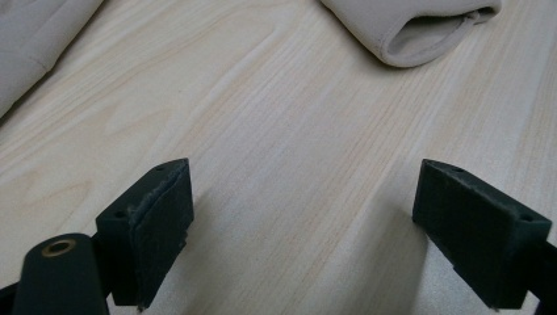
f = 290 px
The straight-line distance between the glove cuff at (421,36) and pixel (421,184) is 101 mm.
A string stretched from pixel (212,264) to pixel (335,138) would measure 69 mm.
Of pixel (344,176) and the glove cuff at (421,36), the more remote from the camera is the glove cuff at (421,36).
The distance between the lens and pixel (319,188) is 111 mm.
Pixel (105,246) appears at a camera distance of 60 mm.
